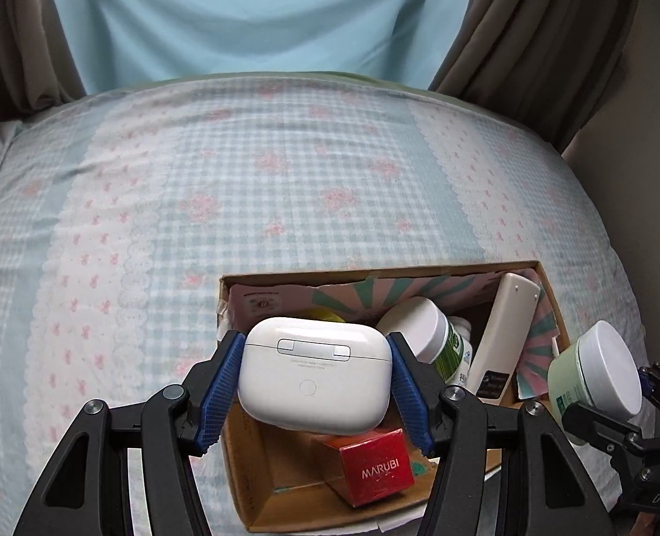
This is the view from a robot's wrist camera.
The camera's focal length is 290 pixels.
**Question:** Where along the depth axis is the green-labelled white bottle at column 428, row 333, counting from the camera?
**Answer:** 21.3 cm

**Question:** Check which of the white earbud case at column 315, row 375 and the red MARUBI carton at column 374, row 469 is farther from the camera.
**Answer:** The red MARUBI carton

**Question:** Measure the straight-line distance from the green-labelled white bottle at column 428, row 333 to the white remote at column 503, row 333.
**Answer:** 10.1 cm

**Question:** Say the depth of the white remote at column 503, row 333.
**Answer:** 24.4 cm

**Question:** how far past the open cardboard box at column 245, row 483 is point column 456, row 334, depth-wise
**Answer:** 9.9 cm

